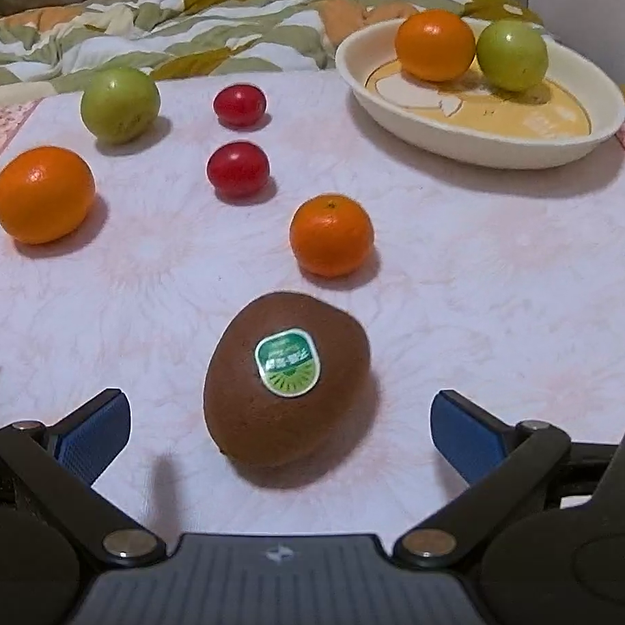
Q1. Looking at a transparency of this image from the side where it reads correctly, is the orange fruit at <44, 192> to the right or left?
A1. left

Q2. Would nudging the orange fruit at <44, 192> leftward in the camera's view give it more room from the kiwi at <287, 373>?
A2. yes

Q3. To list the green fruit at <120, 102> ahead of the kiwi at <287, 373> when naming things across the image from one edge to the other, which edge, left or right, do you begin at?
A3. left

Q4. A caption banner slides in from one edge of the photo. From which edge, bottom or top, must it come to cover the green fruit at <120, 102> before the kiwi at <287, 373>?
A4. top

